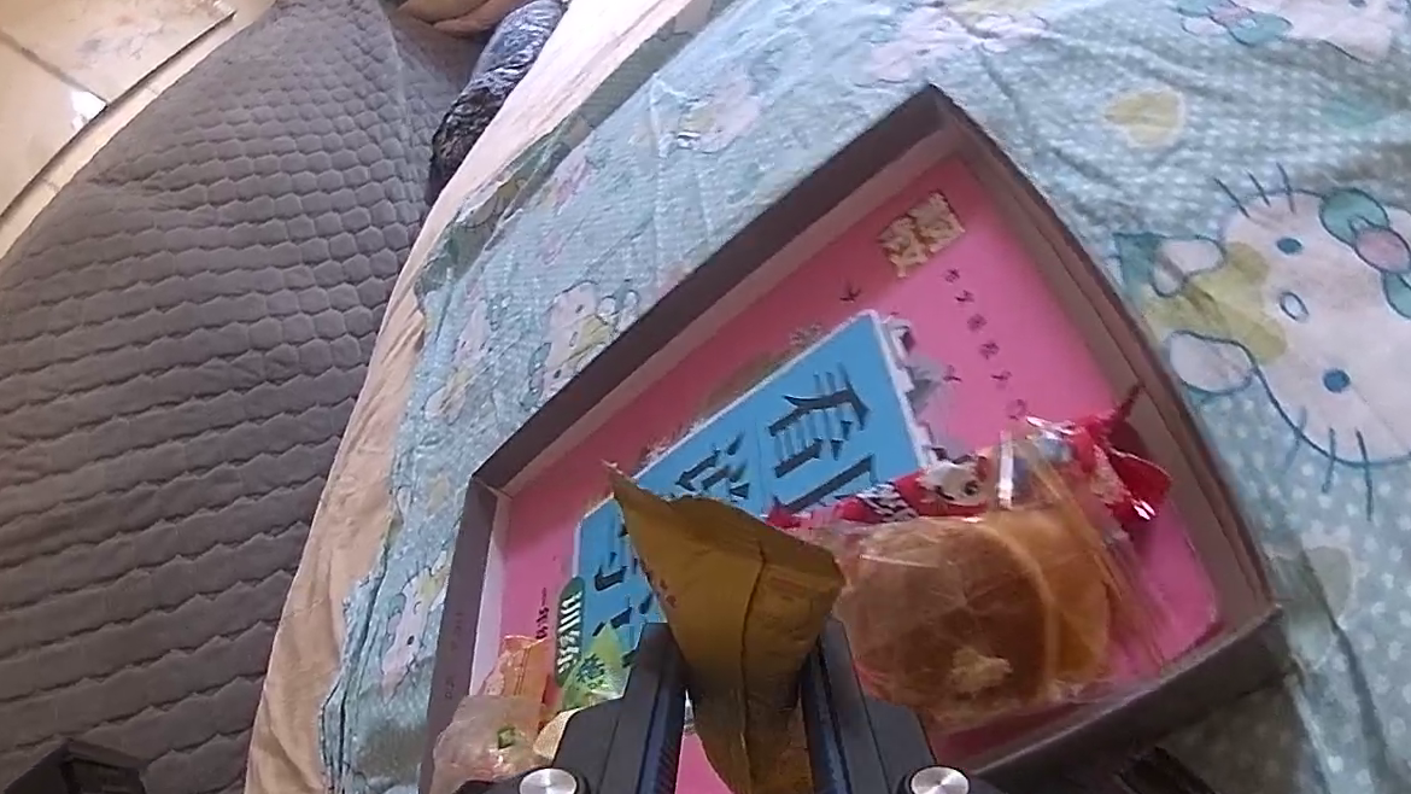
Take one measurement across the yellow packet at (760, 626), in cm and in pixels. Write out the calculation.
Actual span ≈ 2.5 cm
Endpoints: (681, 656), (837, 598)
Span in the image = √((837 − 681)² + (656 − 598)²) = 166 px
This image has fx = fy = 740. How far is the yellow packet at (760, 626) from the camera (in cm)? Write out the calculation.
Depth = focal length × actual span ÷ span in the image = 740 × 2.5 ÷ 166 = 11.1 cm
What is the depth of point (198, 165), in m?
0.839
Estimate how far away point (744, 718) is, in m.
0.110
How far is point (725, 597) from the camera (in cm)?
10.6
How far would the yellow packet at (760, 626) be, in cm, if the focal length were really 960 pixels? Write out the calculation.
Depth = focal length × actual span ÷ span in the image = 960 × 2.5 ÷ 166 = 14.5 cm
